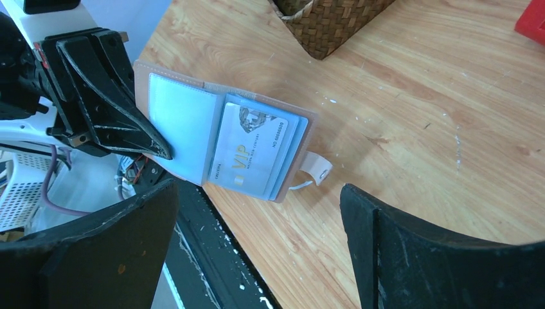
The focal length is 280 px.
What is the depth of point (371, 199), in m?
0.12
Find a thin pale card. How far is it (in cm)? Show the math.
Position in the image: (252, 130)
Opposite edges: (217, 143), (276, 157)
Apparent size = √((276 - 217)² + (157 - 143)²) = 61 px
Actual size ≈ 5.3 cm
Distance = focal length · actual size / apparent size = 280 · 5.3 / 61 = 24.3 cm
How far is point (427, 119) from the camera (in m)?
0.26
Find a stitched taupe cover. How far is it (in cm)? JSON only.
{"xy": [144, 67], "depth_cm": 21.5}
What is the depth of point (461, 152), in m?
0.24
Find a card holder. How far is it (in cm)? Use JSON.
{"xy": [193, 109], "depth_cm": 22.4}
